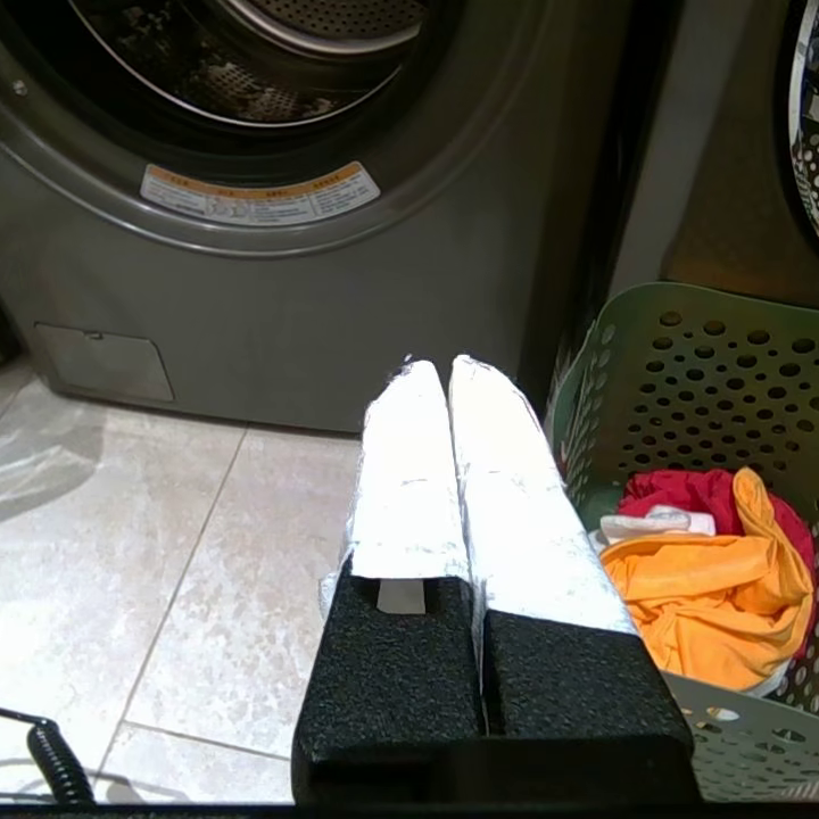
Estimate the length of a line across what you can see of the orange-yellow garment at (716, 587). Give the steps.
Physical size ~ 13.8 cm
Edge pixels: (687, 533), (765, 678)
Size in the image = sqrt((765 - 687)**2 + (678 - 533)**2) = 165 px
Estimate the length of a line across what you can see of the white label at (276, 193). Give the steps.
Physical size ~ 25.4 cm
Edge pixels: (143, 196), (379, 192)
Size in the image = sqrt((379 - 143)**2 + (196 - 192)**2) = 236 px
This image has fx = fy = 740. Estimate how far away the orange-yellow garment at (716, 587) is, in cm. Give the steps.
Depth = focal length * physical size / size in the image = 740 * 13.8 / 165 = 61.9 cm
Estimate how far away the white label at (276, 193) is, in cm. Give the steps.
Depth = focal length * physical size / size in the image = 740 * 25.4 / 236 = 79.6 cm
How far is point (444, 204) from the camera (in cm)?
69.6
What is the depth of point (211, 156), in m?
0.740
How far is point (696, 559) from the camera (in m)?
0.663
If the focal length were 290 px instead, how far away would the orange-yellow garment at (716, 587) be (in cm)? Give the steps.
Depth = focal length * physical size / size in the image = 290 * 13.8 / 165 = 24.3 cm
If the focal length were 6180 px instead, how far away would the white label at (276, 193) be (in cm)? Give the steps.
Depth = focal length * physical size / size in the image = 6180 * 25.4 / 236 = 665.1 cm
